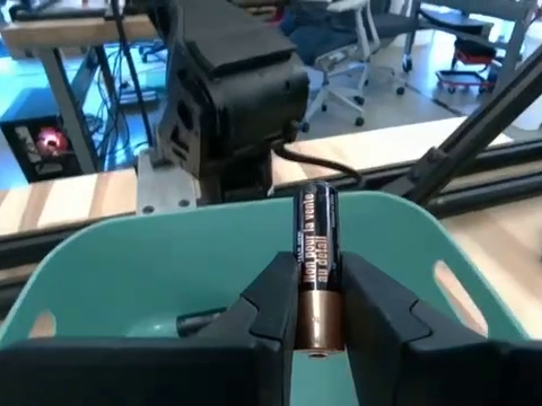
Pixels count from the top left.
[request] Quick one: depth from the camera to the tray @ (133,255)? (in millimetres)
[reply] Depth: 213 millimetres.
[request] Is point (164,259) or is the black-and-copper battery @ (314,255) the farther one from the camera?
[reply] That would be point (164,259).
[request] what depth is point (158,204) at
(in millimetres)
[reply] Close to 318 millimetres.
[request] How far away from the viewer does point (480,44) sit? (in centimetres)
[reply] Point (480,44) sits about 256.7 centimetres away.
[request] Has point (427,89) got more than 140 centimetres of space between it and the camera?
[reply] yep
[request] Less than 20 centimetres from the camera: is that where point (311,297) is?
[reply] yep
